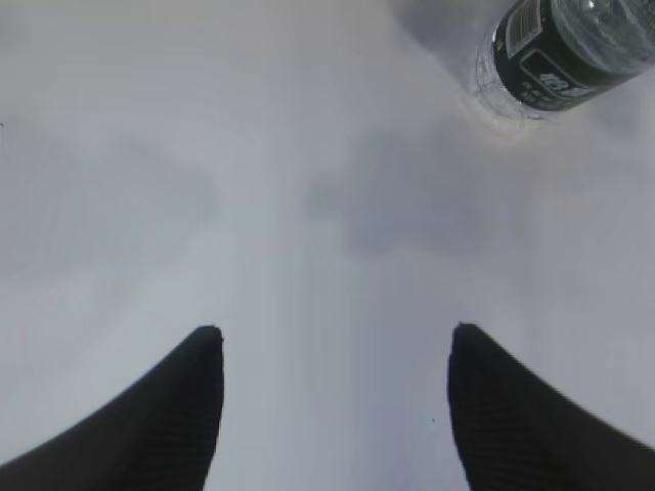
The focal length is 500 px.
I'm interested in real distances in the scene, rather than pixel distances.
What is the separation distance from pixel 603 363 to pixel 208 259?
0.733 ft

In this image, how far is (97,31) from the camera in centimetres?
25.9

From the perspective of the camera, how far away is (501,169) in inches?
11.00

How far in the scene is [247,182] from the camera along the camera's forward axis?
26.4 cm

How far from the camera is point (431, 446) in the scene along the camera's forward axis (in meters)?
0.27

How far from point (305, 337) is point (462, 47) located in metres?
0.18

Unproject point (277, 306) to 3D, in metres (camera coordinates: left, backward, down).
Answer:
(0.026, -0.264, 0.041)

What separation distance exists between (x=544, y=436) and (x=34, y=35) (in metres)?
0.28

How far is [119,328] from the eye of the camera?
0.26m

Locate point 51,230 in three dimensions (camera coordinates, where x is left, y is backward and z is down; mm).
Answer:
(138, -253, 1)

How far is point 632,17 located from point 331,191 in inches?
5.88

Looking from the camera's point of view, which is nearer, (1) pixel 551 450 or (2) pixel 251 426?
(1) pixel 551 450

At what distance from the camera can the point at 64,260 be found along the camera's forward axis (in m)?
0.25

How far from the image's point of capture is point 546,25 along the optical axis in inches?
8.07

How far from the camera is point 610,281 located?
0.932 ft

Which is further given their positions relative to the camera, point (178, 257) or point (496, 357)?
point (178, 257)

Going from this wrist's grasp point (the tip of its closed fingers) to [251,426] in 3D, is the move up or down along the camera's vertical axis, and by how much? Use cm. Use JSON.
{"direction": "down", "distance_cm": 7.0}

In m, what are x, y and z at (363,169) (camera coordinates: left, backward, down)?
(-0.019, -0.271, -0.032)

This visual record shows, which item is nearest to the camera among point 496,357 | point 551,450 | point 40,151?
point 551,450

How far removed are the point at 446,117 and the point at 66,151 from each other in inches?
7.85

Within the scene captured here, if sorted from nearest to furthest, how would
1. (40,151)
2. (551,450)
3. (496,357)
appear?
(551,450), (496,357), (40,151)

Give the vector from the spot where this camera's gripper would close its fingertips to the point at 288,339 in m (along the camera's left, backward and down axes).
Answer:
(0.023, -0.143, 0.026)

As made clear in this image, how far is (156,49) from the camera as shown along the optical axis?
0.26 metres

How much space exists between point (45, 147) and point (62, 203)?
0.03 m

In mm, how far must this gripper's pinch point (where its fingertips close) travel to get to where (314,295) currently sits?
146

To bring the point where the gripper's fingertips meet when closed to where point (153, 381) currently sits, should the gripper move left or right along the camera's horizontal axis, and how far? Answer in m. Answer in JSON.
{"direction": "left", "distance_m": 0.034}

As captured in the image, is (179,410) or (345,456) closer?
(179,410)
